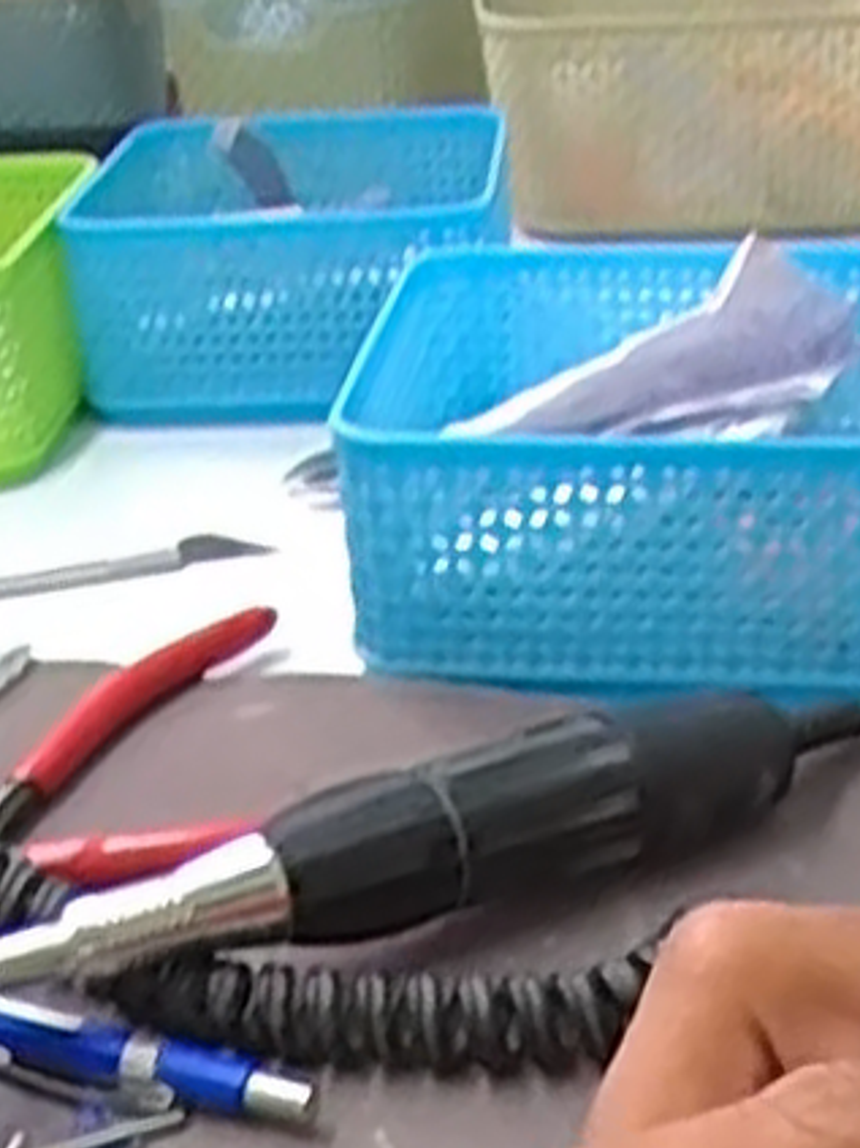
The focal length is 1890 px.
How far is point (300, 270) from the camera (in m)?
0.572
